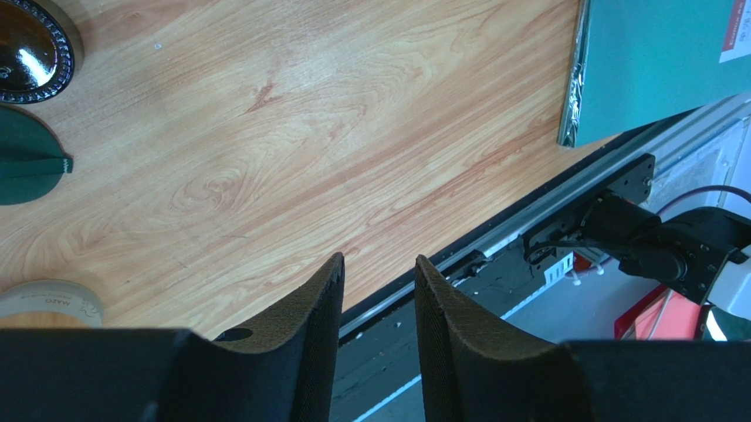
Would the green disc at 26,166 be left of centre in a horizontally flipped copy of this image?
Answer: No
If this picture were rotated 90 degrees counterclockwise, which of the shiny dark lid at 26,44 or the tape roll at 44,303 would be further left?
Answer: The shiny dark lid
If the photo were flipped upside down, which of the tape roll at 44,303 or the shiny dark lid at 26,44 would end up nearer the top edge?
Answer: The tape roll
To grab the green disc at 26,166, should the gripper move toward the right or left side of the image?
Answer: Left
